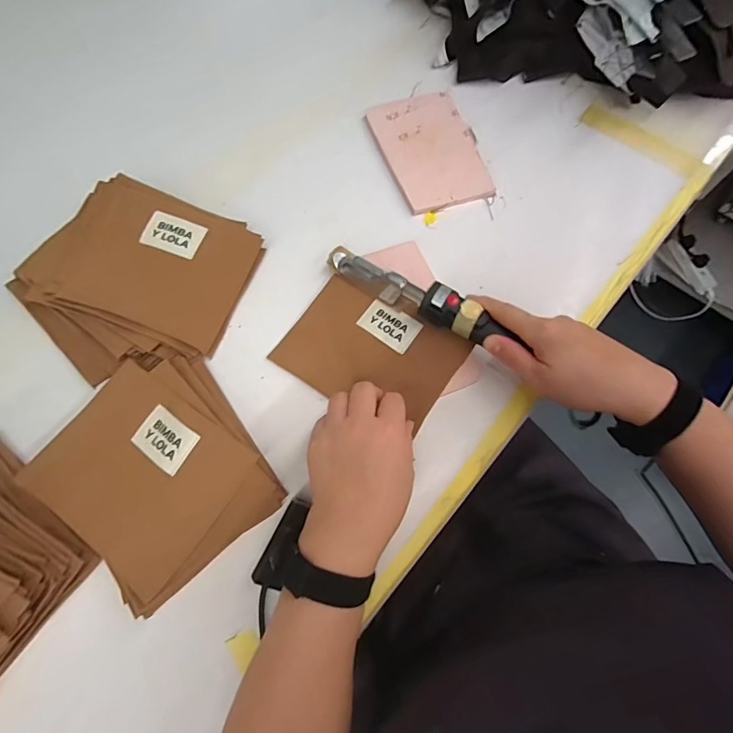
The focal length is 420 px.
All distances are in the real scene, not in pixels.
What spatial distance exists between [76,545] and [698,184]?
0.765 m

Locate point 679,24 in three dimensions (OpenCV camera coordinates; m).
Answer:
(0.334, -0.365, 0.447)

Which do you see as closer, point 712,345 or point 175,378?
point 175,378

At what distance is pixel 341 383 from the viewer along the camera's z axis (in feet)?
1.355

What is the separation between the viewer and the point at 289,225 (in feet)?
1.584

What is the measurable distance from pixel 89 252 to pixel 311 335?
0.252 m

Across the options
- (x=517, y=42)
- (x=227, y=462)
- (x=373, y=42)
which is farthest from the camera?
(x=373, y=42)

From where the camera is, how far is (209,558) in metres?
0.347

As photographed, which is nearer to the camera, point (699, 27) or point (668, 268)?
point (699, 27)

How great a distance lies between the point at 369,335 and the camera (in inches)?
16.91

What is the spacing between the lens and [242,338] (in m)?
0.438

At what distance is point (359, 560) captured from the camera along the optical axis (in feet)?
0.963

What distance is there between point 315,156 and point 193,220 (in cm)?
18.8

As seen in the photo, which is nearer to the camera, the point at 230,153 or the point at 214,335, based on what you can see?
the point at 214,335

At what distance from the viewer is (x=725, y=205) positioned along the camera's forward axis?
113.0cm

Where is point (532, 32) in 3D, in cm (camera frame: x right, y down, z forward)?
(21.1, -42.4, 53.2)

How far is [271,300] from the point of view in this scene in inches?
17.98

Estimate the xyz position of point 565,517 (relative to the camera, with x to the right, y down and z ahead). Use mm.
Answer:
(238, 181, 500)

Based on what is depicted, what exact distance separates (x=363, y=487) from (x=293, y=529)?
0.228 feet

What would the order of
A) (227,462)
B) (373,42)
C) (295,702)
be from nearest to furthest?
(295,702) → (227,462) → (373,42)

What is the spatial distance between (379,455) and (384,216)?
30.0cm

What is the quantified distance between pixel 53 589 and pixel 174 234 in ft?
1.102

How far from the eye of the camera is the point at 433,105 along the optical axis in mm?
550
